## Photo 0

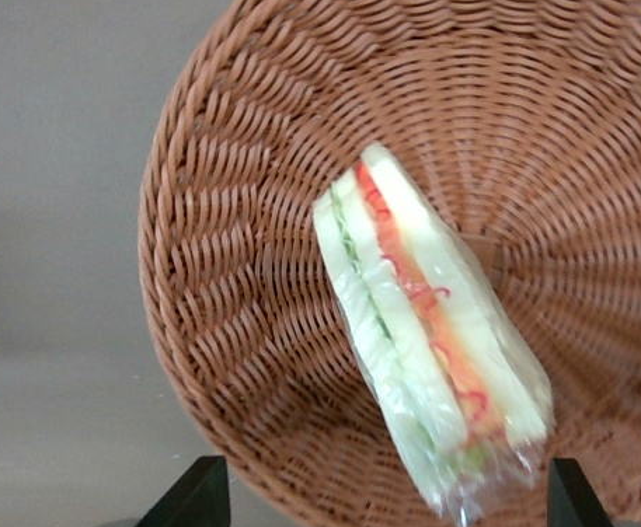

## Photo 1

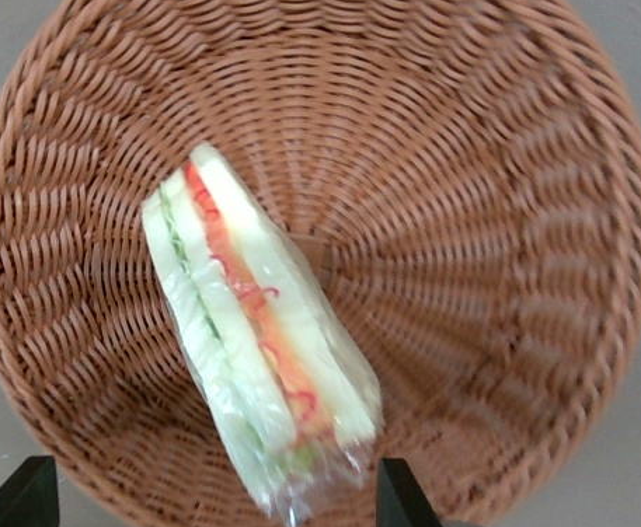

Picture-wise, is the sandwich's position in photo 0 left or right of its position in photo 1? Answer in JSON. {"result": "right"}
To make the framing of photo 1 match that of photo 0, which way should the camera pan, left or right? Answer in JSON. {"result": "left"}
